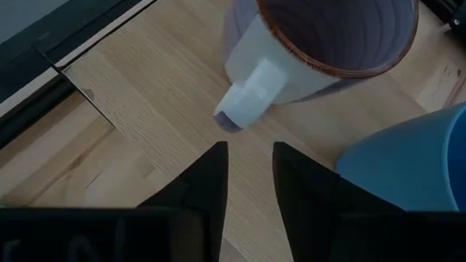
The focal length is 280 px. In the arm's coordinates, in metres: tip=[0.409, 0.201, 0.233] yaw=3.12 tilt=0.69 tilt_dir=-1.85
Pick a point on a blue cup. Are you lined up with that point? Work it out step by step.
Blue cup: pixel (435, 159)
Spot straight below the gripper: (218, 176)
Error right in the image ≈ 0.079 m
Error up in the image ≈ 0.001 m
Image right, in the arm's axes = (cos(yaw), sin(yaw)) = (cos(3.12), sin(3.12)) = (-1.000, 0.022)
Image up, in the arm's axes = (-sin(yaw), cos(yaw)) = (-0.022, -1.000)
Move = error right × image right + error up × image up = 0.079 × (-1.000, 0.022) + 0.001 × (-0.022, -1.000) = (-0.079, 0.001) m
New position = tip + move = (0.409, 0.201) + (-0.079, 0.001) = (0.330, 0.202) m
Length of the move = √((-0.079)² + 0.001²) = 0.079 m
Lined up (within 0.02 m)? 0.079 ≥ 0.02, so no
